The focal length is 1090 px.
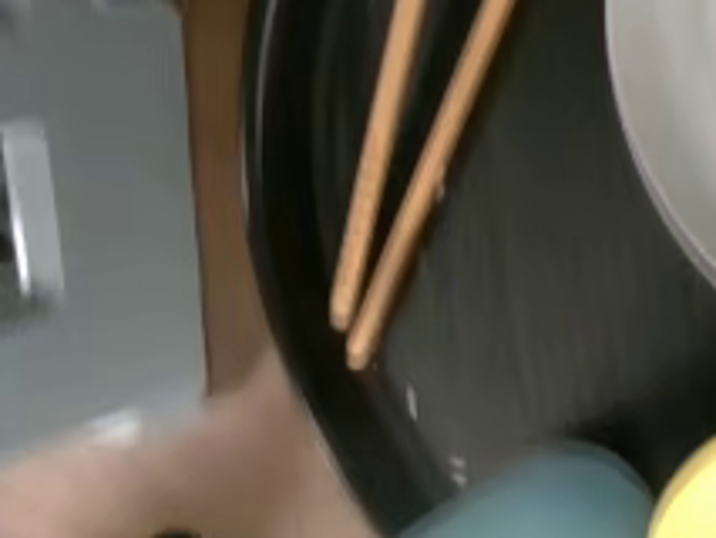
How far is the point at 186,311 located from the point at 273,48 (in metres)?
0.123

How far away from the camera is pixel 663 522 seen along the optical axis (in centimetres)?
27.9

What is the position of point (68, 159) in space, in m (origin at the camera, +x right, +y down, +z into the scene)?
(-0.092, -0.036, 0.376)

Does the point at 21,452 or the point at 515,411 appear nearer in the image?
the point at 515,411

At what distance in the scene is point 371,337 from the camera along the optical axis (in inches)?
14.93

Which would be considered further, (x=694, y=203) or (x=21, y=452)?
(x=21, y=452)

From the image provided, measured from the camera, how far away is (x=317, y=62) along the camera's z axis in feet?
1.174

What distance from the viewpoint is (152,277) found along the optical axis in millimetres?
415

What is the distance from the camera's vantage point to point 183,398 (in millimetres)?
443

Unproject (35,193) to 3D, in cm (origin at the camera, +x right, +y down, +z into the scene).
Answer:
(-10.0, -2.5, 37.0)

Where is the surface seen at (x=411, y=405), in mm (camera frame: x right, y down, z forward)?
(20, 47, 385)

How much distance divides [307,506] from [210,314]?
0.082 m

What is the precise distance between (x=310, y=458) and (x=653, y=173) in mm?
198

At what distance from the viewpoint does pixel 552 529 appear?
301mm

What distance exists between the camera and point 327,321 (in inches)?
15.23

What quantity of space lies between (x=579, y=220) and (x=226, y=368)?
0.174m

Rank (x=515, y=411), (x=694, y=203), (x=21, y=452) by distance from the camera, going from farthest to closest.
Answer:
(x=21, y=452) > (x=515, y=411) > (x=694, y=203)

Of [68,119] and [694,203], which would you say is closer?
[694,203]

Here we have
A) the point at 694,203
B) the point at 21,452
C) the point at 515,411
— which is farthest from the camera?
the point at 21,452

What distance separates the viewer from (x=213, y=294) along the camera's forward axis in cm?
43.2

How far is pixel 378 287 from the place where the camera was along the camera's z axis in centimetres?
36.8

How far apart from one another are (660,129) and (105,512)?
335mm

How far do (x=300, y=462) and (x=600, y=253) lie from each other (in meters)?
0.163
